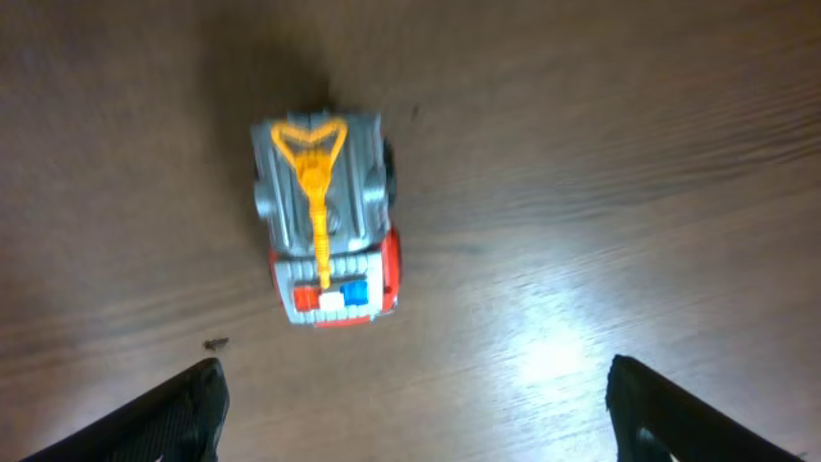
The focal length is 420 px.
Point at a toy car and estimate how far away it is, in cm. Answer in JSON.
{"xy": [326, 181], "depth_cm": 14.1}
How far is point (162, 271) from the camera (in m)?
0.220
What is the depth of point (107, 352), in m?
0.229
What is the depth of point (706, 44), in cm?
22.1
